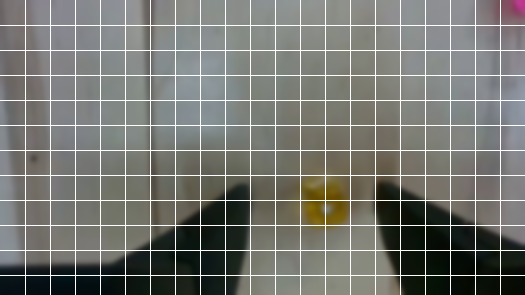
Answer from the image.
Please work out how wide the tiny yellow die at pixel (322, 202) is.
16 millimetres.
